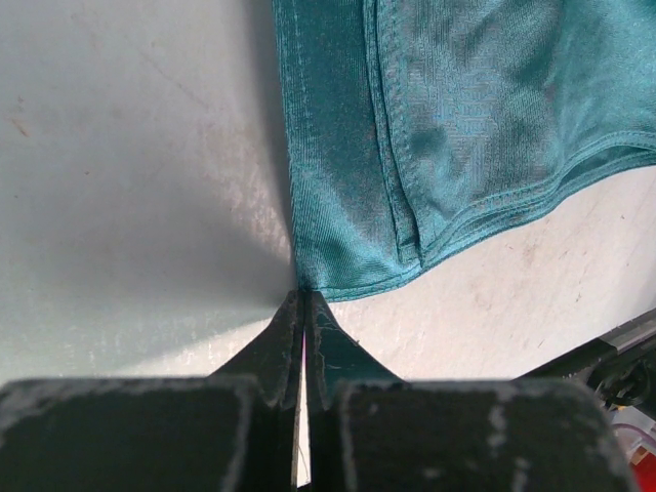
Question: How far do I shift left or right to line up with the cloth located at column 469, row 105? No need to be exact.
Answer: 6 centimeters right.

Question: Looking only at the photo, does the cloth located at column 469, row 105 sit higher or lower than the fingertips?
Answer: The cloth located at column 469, row 105 is higher in the photo.

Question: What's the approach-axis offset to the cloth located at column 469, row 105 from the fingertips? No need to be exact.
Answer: Looks like 6 centimeters.

